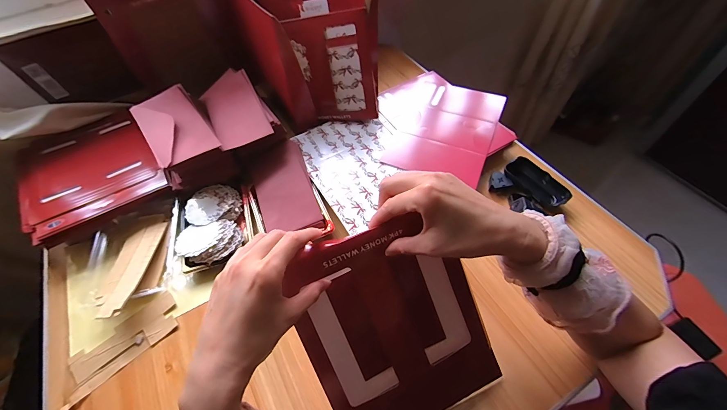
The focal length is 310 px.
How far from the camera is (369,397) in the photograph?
0.34m

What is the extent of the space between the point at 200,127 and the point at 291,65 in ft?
0.62

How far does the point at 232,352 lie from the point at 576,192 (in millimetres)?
572

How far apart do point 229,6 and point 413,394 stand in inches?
29.29

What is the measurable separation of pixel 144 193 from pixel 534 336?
0.64 m

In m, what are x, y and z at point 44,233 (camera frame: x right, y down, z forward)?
(-0.492, 0.044, 0.484)

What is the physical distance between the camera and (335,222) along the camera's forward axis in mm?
525

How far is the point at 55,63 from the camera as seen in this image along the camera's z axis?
23.64 inches

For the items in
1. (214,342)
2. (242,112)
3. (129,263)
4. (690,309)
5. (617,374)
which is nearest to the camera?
(214,342)

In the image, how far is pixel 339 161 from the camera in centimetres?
57.9

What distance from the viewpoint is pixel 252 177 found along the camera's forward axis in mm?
564

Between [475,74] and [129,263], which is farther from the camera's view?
[475,74]

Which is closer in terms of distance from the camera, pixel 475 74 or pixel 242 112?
pixel 242 112

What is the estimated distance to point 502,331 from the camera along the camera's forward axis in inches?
16.79

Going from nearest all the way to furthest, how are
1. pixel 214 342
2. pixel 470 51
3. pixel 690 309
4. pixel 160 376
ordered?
pixel 214 342
pixel 160 376
pixel 690 309
pixel 470 51

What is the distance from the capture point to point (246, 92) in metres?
0.60

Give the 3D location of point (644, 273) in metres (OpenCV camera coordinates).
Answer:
(0.413, 0.101, 0.461)

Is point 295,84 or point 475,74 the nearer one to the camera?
point 295,84

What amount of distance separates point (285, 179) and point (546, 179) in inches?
17.96

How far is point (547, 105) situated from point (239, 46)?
1.40 meters

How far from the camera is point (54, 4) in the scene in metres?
0.58

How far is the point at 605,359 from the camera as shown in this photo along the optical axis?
35.6cm

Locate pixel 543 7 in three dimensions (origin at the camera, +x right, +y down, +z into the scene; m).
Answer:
(0.663, -0.724, 1.154)
